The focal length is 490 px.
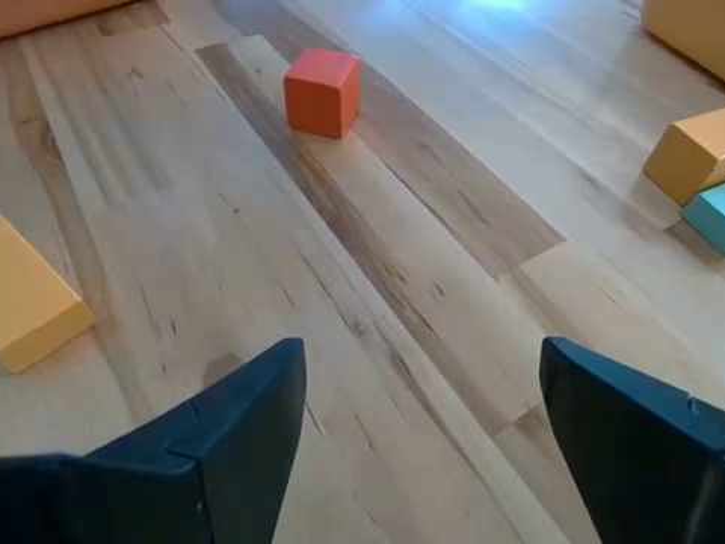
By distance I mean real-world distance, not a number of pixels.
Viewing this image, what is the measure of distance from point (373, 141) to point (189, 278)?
116 mm

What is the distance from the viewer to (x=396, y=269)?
20.1 centimetres

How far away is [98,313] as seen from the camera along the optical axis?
185mm

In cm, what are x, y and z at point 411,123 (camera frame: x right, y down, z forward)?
(2.7, -8.0, 26.4)

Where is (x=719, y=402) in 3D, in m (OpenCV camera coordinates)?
(0.127, 0.046, 0.167)

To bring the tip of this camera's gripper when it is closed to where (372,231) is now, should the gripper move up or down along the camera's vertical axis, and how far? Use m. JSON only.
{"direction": "up", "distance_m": 0.036}

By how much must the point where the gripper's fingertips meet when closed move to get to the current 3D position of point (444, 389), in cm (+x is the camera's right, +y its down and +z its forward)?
(1.4, 2.2, 6.0)

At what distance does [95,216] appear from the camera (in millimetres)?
215

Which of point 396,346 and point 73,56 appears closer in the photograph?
point 396,346

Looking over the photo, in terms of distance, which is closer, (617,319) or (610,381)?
(610,381)

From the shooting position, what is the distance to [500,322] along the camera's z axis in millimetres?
186

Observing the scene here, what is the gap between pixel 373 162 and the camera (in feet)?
0.795

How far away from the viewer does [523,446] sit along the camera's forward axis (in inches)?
6.18

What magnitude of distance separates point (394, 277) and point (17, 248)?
5.51 inches

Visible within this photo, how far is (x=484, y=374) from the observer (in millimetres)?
173

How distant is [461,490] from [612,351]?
0.080 metres

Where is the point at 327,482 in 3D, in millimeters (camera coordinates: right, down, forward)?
(-11, 64, 149)

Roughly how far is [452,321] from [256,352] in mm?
73

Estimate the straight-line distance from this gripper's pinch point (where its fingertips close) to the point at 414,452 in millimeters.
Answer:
60

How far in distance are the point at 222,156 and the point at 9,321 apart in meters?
0.117

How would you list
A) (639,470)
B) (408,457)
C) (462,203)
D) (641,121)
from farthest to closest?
(641,121)
(462,203)
(408,457)
(639,470)

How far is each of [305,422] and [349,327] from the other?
3.9 centimetres

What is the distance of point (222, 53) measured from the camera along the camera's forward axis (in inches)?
11.87

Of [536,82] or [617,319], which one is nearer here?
[617,319]

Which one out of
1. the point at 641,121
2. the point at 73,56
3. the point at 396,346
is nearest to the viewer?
the point at 396,346

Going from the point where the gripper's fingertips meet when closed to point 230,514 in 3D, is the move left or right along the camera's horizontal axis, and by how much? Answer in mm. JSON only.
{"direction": "left", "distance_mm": 34}

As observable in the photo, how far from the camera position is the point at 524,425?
161mm
